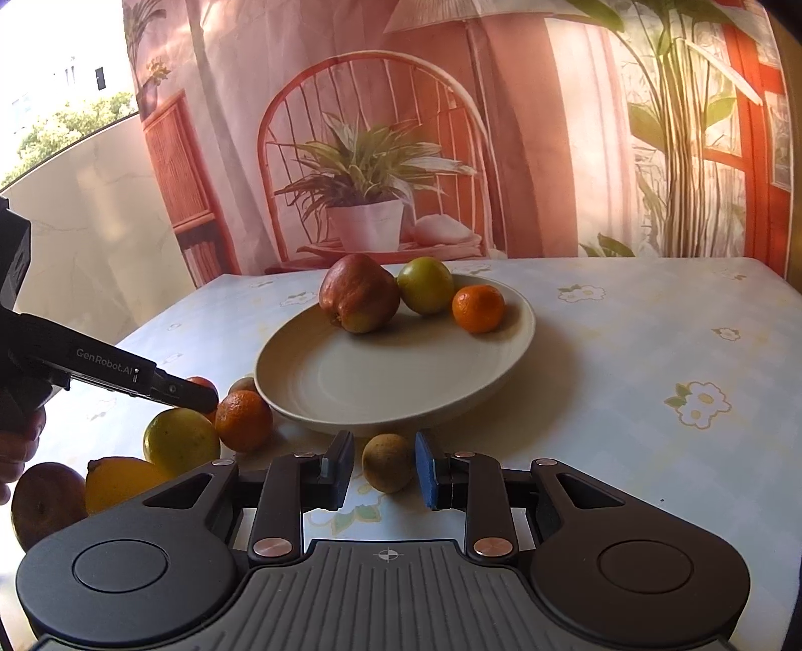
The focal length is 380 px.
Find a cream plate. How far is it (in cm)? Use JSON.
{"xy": [407, 376], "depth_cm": 24.6}
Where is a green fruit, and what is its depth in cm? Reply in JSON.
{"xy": [424, 279], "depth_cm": 29.0}
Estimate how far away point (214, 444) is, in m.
0.197
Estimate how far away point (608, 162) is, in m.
0.395
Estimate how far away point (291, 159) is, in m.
0.567
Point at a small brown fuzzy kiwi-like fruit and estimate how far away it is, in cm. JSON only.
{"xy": [388, 455], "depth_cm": 14.1}
